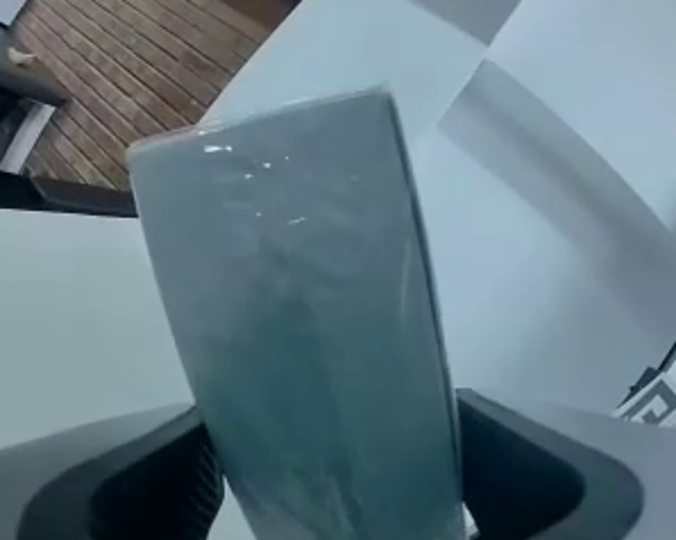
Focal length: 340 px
What's the depth of pixel (434, 62) in this frame (centimetres)? Answer in JSON. -> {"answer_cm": 64}
i need the depth for pixel (132, 402)
Answer in centimetres. Answer in JSON. -> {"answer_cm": 26}
pixel (359, 339) further than 6 cm from cam
Answer in JSON. -> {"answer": true}
Work out whether pixel (495, 71) or pixel (479, 289) is the more distant one. Answer in JSON. -> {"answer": "pixel (479, 289)"}
How far is pixel (507, 500) from where the picture was taken (centimetres)? Answer in JSON. -> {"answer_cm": 8}
Distance of pixel (334, 14) from camera < 100 cm? Answer in JSON. -> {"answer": true}
Checking: how far is pixel (334, 14) from pixel (434, 62) (centimetres)? Answer in JSON. -> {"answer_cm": 25}
